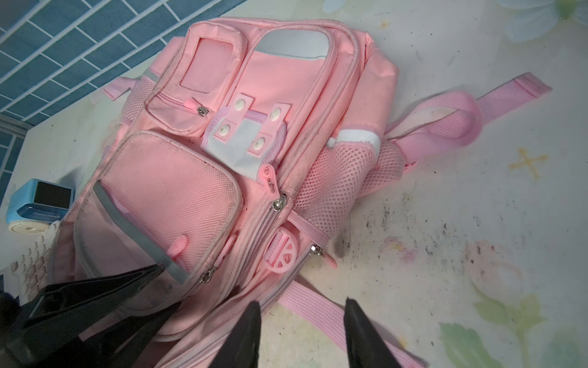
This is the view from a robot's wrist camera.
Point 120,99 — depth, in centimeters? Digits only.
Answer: 45.4
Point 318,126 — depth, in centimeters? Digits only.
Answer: 18.1
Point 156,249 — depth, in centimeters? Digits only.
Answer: 18.8
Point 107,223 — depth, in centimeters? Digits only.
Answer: 21.7
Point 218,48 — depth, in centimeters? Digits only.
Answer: 27.2
